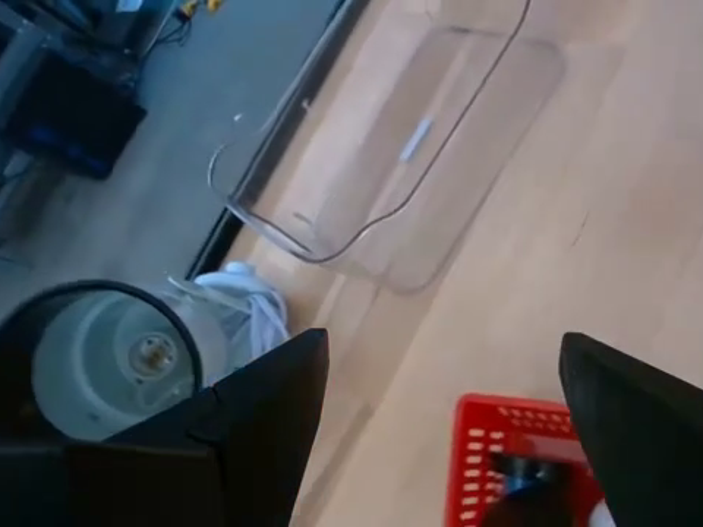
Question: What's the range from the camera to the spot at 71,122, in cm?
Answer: approximately 255.9cm

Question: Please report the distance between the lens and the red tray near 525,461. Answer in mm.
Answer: approximately 234mm

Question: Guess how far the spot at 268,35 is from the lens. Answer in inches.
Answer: approximately 89.1in

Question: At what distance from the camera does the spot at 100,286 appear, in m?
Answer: approximately 0.269m

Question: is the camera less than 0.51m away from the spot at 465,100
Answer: yes

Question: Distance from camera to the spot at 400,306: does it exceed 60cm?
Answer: no

